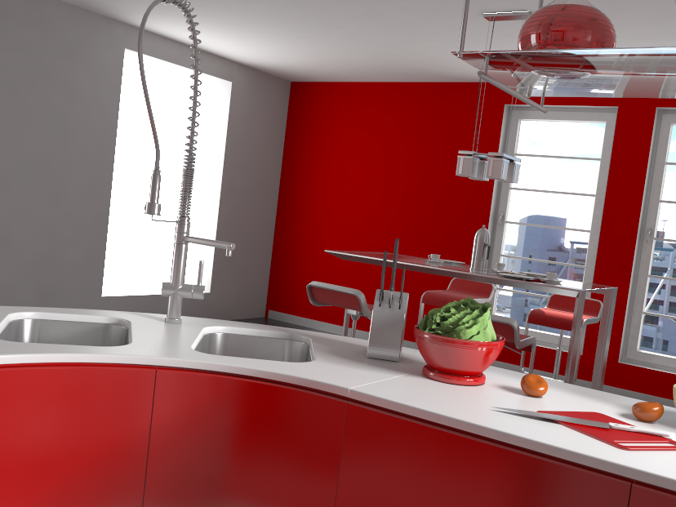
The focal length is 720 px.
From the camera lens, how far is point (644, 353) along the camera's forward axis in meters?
5.91

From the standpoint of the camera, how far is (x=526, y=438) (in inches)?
53.1

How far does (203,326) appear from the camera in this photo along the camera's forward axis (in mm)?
2121

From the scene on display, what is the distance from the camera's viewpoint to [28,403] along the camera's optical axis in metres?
1.57

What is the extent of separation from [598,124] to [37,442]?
564 cm

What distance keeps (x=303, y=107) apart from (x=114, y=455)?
6.49 m

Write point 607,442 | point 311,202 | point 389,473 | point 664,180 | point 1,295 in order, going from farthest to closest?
point 311,202 → point 664,180 → point 1,295 → point 389,473 → point 607,442

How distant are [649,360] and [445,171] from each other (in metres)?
2.47

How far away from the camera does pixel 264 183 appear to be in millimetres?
7796

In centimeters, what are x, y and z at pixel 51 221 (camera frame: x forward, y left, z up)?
(577, 225, 25)

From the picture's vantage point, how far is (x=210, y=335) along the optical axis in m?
2.14

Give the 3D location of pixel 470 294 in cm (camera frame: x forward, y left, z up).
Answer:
(562, -103, -32)

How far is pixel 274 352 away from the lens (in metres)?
2.19

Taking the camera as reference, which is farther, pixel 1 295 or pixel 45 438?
pixel 1 295

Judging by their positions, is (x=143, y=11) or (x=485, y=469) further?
(x=143, y=11)

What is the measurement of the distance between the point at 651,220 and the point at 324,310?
3.34 m

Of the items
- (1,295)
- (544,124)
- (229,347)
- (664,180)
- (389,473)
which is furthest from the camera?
(544,124)

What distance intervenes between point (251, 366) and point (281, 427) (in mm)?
154

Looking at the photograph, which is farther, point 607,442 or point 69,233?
point 69,233

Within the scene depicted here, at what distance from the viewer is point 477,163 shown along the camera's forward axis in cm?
454

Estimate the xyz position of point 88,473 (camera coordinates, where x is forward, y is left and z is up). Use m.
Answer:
(1.65, 0.57, -0.50)

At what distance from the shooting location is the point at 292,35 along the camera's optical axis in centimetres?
579

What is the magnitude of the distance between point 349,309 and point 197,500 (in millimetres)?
2513
